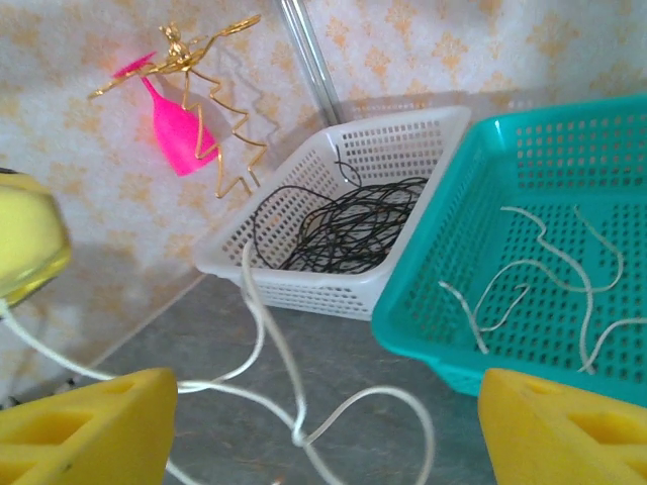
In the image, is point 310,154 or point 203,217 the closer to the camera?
point 310,154

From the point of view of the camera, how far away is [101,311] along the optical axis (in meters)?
0.639

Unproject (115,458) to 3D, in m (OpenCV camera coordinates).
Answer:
(-0.037, 0.038, 0.068)

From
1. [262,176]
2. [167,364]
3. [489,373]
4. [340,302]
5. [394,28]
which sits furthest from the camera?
[262,176]

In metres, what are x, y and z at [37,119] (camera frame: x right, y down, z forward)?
(-0.396, -0.163, 0.534)

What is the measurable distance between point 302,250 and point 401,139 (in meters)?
0.227

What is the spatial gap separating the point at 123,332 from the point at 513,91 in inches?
28.18

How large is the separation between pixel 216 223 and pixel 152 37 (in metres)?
0.317

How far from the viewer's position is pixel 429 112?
56.2 cm

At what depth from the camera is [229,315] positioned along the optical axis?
0.539m

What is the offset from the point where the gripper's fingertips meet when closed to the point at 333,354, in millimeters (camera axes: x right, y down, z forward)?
(5, 87, 327)

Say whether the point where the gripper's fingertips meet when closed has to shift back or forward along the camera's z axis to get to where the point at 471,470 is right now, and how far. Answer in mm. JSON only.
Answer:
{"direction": "forward", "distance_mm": 194}

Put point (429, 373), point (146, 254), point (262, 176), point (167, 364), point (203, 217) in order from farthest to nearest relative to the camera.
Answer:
point (262, 176), point (203, 217), point (146, 254), point (167, 364), point (429, 373)

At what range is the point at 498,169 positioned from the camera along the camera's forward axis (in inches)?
19.17

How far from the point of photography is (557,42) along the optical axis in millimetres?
467

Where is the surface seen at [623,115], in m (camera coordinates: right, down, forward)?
(0.307, -0.129, 0.407)

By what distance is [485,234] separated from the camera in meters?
0.447

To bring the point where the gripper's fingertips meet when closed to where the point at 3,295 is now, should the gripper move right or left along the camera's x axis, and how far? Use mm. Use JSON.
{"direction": "left", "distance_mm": 77}

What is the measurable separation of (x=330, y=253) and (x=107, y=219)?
1.182ft

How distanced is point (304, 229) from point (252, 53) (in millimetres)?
352

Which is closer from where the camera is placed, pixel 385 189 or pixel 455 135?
pixel 455 135

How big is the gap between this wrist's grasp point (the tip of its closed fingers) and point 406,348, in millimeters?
182

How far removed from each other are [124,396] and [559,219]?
0.478 metres

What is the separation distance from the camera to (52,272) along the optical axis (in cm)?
9.8

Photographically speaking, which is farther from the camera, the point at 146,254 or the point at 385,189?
the point at 146,254

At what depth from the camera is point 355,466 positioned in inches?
12.62

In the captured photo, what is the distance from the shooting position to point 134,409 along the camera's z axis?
0.075 m
